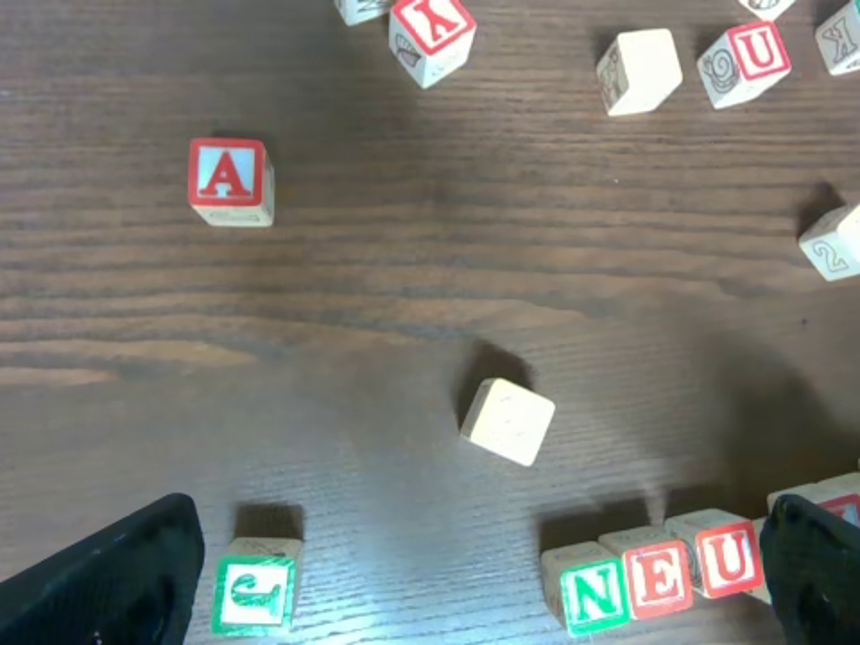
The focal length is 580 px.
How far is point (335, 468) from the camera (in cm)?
26.9
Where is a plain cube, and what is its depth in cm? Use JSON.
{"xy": [638, 70], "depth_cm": 28.8}
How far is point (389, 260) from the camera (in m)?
0.285
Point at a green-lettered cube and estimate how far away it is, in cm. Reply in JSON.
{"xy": [260, 565], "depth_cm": 23.1}
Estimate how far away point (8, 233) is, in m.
0.256
